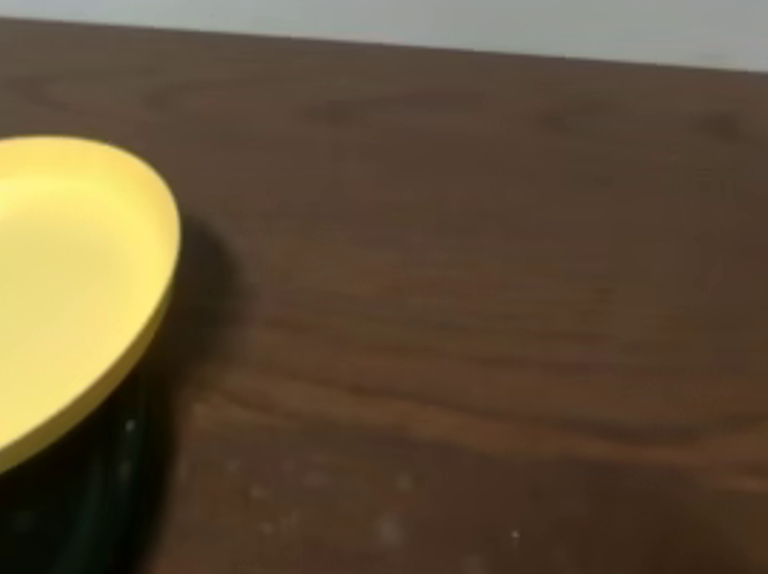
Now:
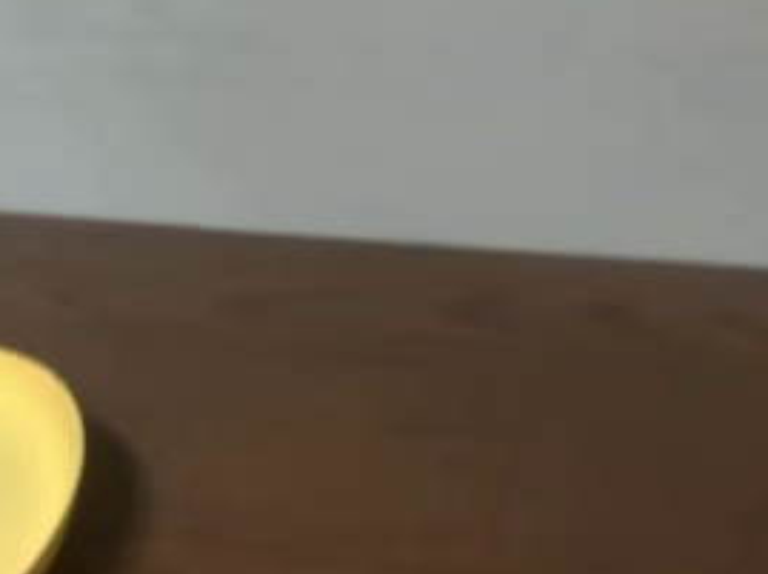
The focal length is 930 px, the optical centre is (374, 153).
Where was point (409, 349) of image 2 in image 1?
[509, 155]
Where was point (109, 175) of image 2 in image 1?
out of view
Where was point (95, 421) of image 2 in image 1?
[191, 213]
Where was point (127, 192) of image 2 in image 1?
out of view
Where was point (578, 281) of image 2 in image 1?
[688, 91]
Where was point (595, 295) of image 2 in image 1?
[706, 105]
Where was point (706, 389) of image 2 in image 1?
out of view
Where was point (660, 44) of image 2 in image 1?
out of view
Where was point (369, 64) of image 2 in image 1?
out of view
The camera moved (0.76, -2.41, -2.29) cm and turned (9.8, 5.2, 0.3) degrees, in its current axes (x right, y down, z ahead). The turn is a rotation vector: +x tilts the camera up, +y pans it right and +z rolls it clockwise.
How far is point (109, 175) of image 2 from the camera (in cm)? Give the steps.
In image 1: out of view, so can't triangulate
Depth by eye ≈ 65.4 cm
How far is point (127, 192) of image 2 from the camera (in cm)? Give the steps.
In image 1: out of view, so can't triangulate
Depth by eye ≈ 65.7 cm
